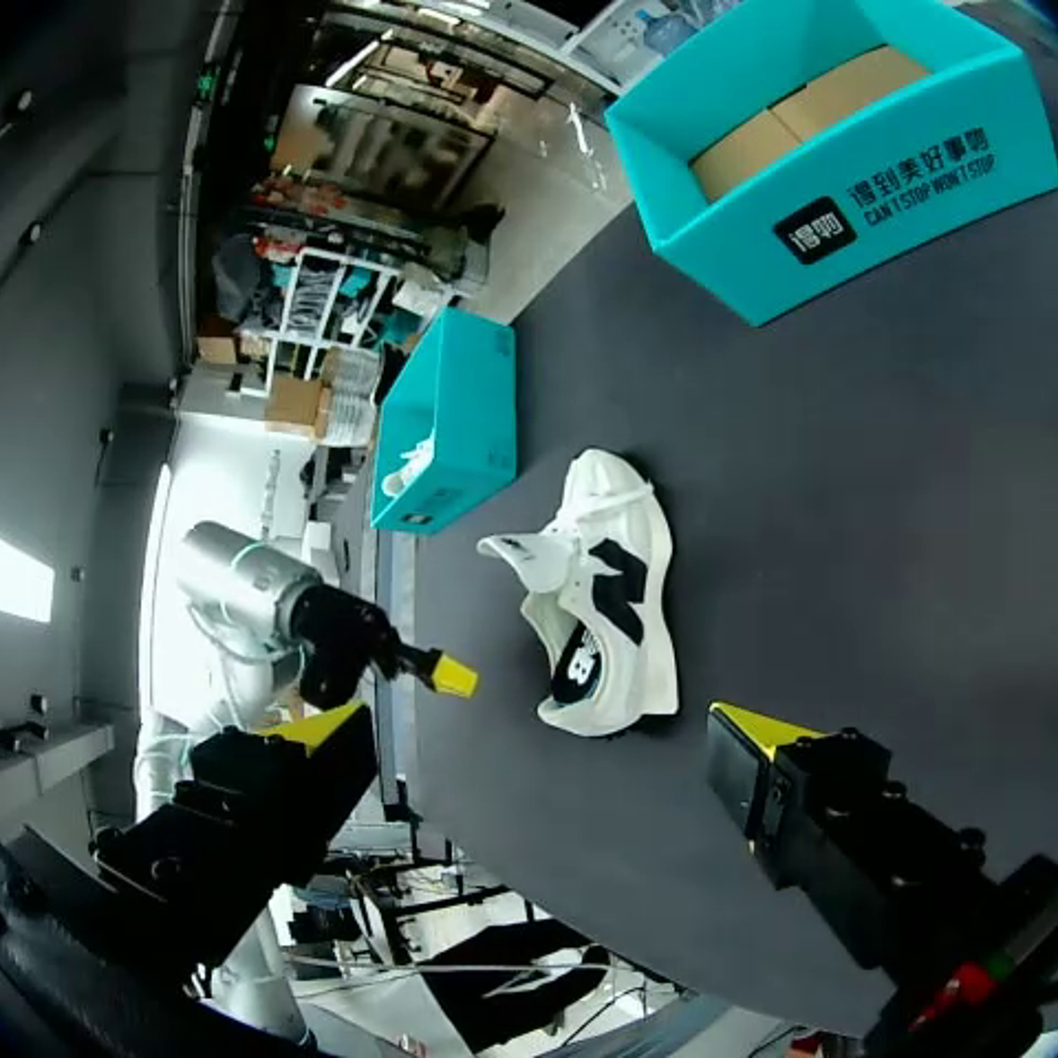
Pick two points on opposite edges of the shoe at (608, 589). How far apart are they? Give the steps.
Physical size ≈ 14.0 cm
Endpoints: (527, 619), (666, 569)
Size in the image = sqrt((666 - 527)^2 + (619 - 569)^2) = 148 px
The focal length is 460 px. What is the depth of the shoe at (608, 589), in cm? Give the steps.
Distance = focal length * physical size / size in the image = 460 * 14.0 / 148 = 43.5 cm
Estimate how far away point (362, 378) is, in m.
2.841
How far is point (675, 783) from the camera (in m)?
0.389
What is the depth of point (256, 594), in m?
0.397
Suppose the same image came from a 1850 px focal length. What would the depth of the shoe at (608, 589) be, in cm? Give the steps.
Distance = focal length * physical size / size in the image = 1850 * 14.0 / 148 = 175.0 cm
